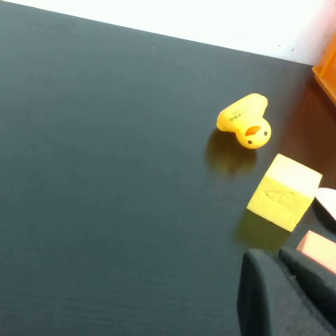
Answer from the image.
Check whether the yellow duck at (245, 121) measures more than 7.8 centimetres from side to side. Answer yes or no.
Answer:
No
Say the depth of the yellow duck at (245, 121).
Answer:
Somewhere near 376 millimetres.
